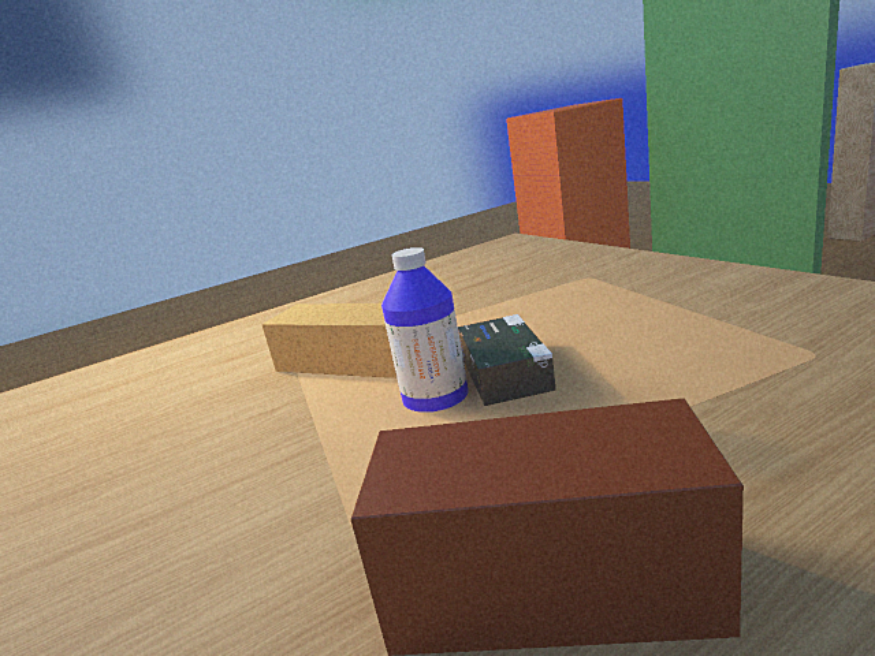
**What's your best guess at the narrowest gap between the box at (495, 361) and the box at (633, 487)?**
18.1 centimetres.

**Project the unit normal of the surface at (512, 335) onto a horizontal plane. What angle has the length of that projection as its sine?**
0 deg.

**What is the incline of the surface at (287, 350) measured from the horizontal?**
90 deg.

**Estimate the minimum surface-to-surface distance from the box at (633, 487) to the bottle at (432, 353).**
18.2 centimetres.

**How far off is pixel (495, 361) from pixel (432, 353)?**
6.0 centimetres.

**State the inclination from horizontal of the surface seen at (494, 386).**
90 deg.

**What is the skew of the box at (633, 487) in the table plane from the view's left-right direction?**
5 deg.

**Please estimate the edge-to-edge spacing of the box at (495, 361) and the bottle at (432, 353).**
0.8 centimetres.

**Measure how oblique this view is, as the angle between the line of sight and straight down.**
70 deg.

